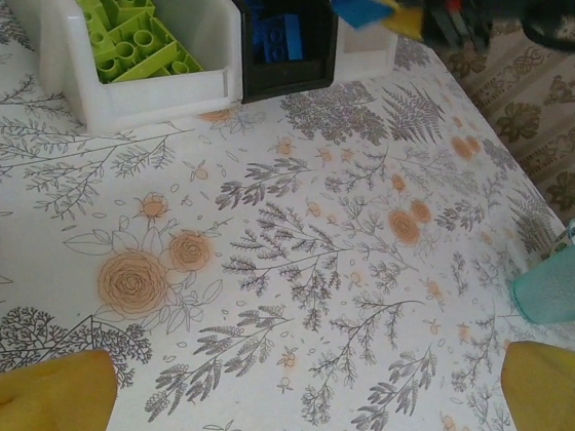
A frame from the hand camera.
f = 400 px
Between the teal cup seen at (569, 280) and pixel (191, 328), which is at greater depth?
the teal cup seen at (569, 280)

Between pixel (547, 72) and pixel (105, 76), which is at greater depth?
pixel (547, 72)

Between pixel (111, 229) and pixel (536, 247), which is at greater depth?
pixel (536, 247)

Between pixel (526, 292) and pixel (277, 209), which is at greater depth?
pixel (526, 292)

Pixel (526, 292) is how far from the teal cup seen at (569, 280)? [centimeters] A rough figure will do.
5 centimeters

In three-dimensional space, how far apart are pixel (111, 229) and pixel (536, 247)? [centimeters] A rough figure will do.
51 centimeters

